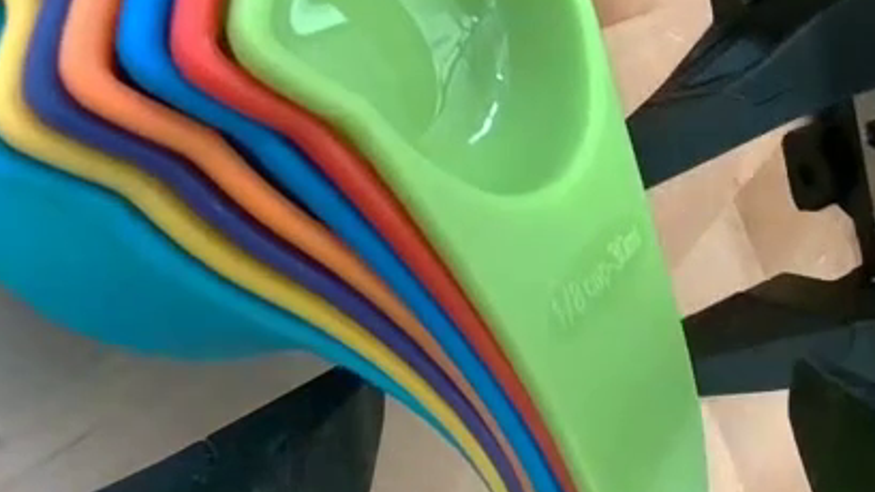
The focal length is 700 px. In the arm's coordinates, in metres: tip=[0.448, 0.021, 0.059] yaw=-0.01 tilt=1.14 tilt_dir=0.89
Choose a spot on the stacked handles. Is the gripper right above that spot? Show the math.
Stacked handles: at (619, 405)
Spot straight below the gripper: (348, 426)
Error right in the image ≈ -0.008 m (measured parallel to the ground, though from here the point appears right of the landing spot)
Error up in the image ≈ -0.007 m (measured parallel to the ground, though from here the point appears above the landing spot)
Image right, in the arm's axes = (cos(yaw), sin(yaw)) = (cos(-0.01), sin(-0.01)) = (1.000, -0.010)
Image up, in the arm's axes = (-sin(yaw), cos(yaw)) = (0.010, 1.000)
Move = error right * image right + error up * image up = -0.008 * (1.000, -0.010) + (-0.007) * (0.010, 1.000) = (-0.008, -0.007) m
New position = tip + move = (0.448, 0.021) + (-0.008, -0.007) = (0.440, 0.014) m
Length of the move = sqrt((-0.008)^2 + (-0.007)^2) = 0.011 m
Lined up (within 0.02 m)? 0.011 < 0.02, so yes
